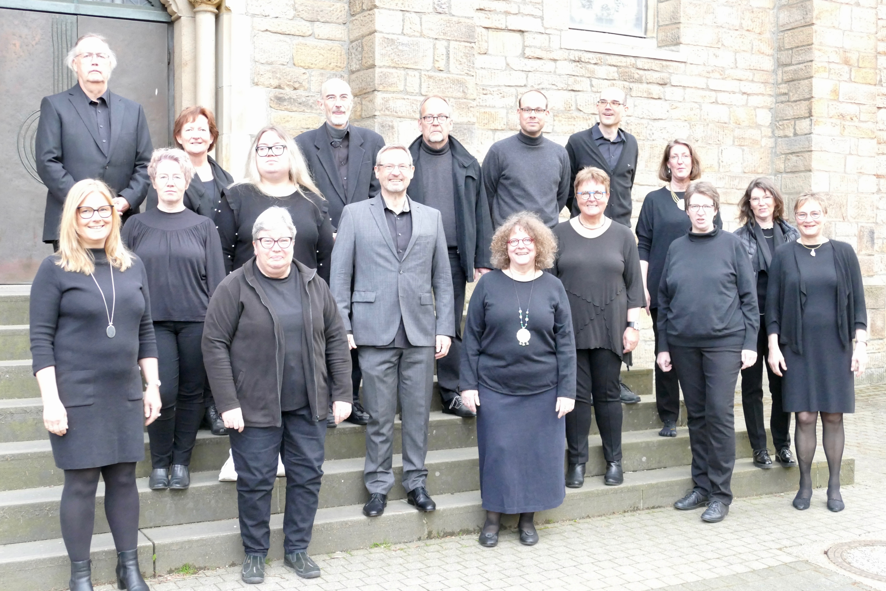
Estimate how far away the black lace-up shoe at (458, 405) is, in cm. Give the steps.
Opposite edges: (442, 405), (475, 414)
True size across the view ≈ 18.7 cm
Size in the image = √((475 - 442)² + (414 - 405)²) = 34 px
Focal length ≈ 1130 px
Depth = focal length · true size / size in the image = 1130 · 18.7 / 34 = 621.5 cm
